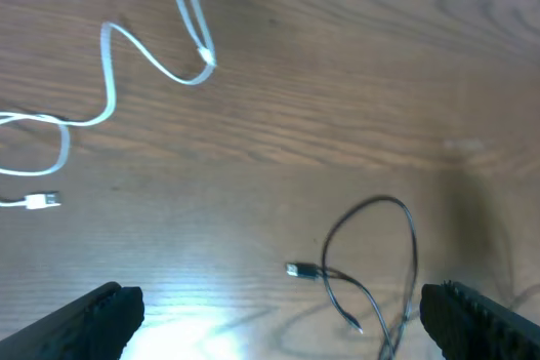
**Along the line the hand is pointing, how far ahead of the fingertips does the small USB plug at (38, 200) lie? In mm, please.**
218 mm.

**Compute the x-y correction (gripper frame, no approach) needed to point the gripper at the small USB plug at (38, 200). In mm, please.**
245 mm left, 87 mm down.

